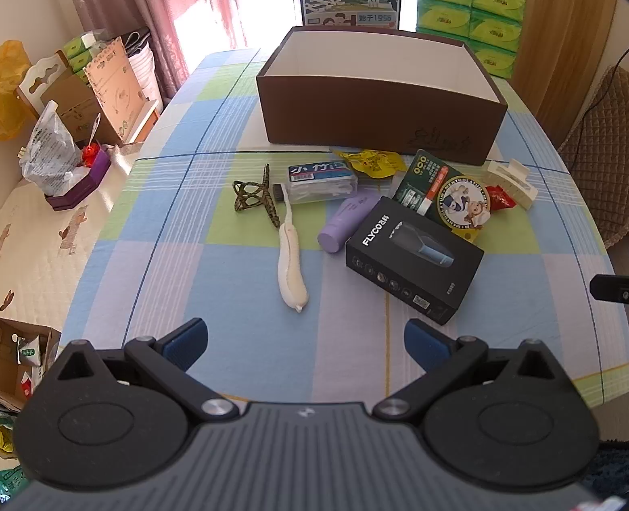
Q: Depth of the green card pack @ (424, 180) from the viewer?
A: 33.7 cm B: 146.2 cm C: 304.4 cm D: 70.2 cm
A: A
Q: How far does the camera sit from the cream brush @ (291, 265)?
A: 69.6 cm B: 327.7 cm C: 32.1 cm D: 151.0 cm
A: C
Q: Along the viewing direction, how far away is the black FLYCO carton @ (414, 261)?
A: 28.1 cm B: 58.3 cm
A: A
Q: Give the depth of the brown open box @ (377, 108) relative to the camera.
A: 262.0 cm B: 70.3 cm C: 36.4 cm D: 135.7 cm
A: C
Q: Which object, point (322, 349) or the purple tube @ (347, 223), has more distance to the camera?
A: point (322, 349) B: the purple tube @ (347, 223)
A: B
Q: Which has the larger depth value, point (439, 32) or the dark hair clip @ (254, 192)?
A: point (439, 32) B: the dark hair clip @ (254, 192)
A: A
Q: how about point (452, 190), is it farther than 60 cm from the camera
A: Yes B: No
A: B
